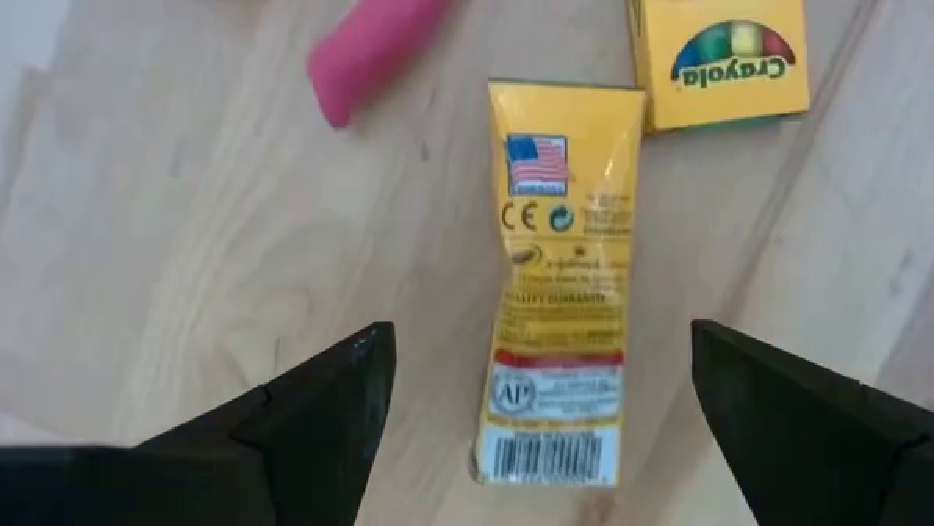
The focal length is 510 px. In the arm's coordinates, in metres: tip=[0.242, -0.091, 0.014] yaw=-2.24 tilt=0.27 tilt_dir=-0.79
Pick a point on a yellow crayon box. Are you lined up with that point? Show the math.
Yellow crayon box: at (715, 11)
Where the gripper would land: (532, 323)
Error right in the image ≈ 0.044 m
Error up in the image ≈ 0.075 m
Image right, in the arm's axes = (cos(yaw), sin(yaw)) = (cos(-2.24), sin(-2.24)) = (-0.620, -0.784)
Image up, in the arm's axes = (-sin(yaw), cos(yaw)) = (0.784, -0.620)
Move = error right · image right + error up · image up = 0.044 · (-0.620, -0.784) + 0.075 · (0.784, -0.620) = (0.032, -0.081) m
Target = tip + move = (0.242, -0.091) + (0.032, -0.081) = (0.274, -0.172) m
Length of the move = √(0.032² + (-0.081)²) = 0.087 m
Lined up (within 0.02 m)? 0.087 ≥ 0.02, so no
